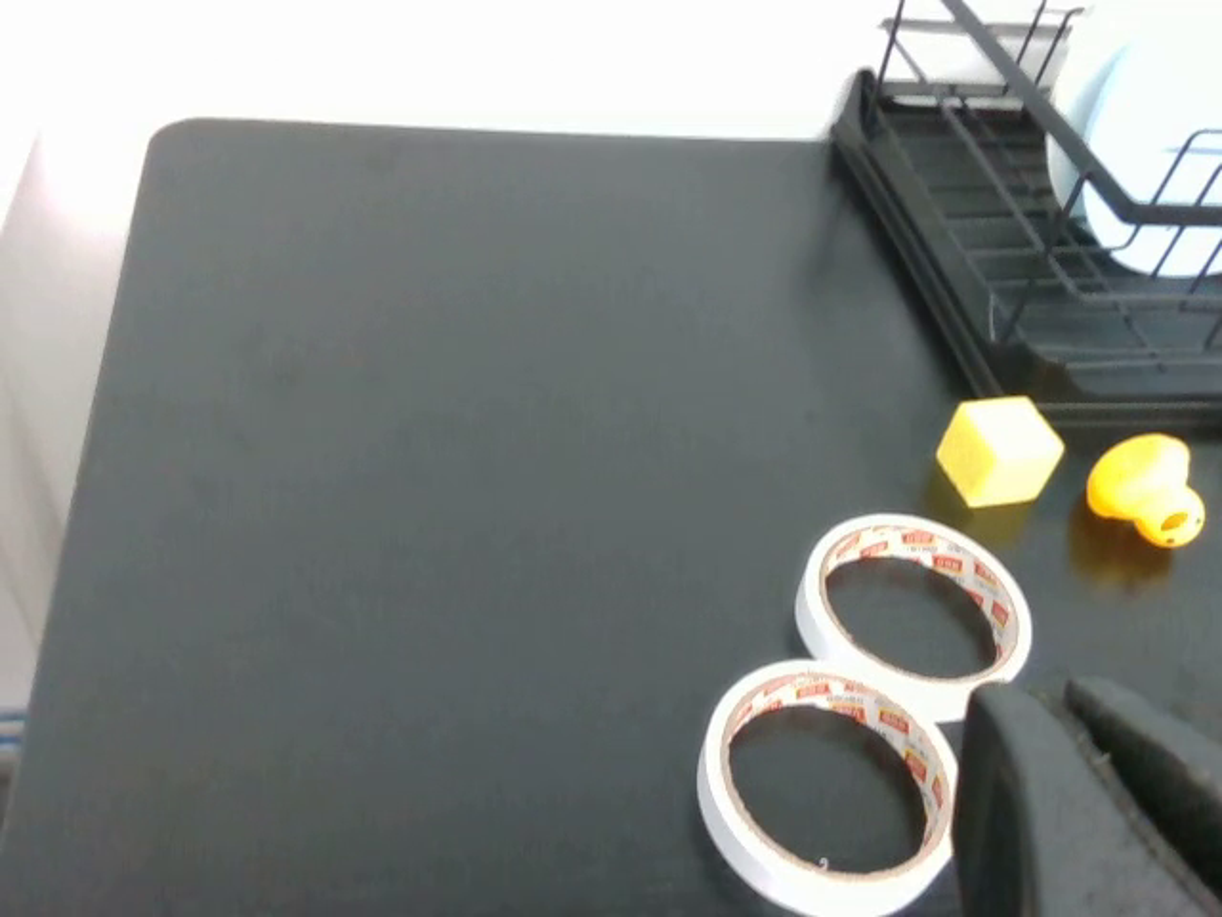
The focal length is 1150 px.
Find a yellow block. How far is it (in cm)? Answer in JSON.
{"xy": [999, 453], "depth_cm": 52.3}
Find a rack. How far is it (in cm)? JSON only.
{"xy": [1045, 319], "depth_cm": 64.6}
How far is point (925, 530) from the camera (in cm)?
50.1
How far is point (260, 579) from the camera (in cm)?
45.6
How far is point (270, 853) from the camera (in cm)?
37.8
